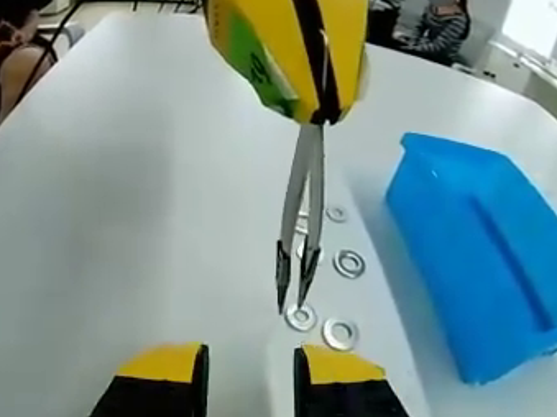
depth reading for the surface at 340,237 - 8 inches.
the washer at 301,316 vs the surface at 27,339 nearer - The surface at 27,339.
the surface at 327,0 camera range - 3 inches.
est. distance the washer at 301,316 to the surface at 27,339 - 5 inches.
